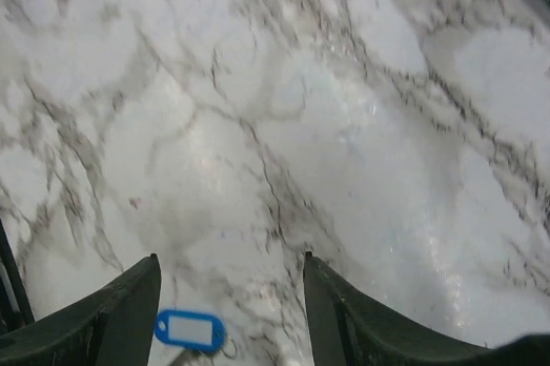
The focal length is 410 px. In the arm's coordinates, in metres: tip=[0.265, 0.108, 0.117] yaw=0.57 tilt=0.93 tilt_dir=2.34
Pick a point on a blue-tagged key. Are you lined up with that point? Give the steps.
Blue-tagged key: pixel (189, 329)
Where the gripper would land if it went straight down: (279, 250)
Error right in the image: about -0.058 m
Error up in the image: about -0.050 m
Image right, in the arm's axes = (cos(yaw), sin(yaw)) = (cos(0.57), sin(0.57)) = (0.842, 0.540)
Image up, in the arm's axes = (-sin(yaw), cos(yaw)) = (-0.540, 0.842)
Move = error right * image right + error up * image up = -0.058 * (0.842, 0.540) + (-0.050) * (-0.540, 0.842) = (-0.022, -0.073) m
Goal = tip + move = (0.265, 0.108) + (-0.022, -0.073) = (0.243, 0.035) m
Length of the move = sqrt((-0.022)^2 + (-0.073)^2) = 0.076 m
Lined up (within 0.02 m)? 0.076 >= 0.02, so no
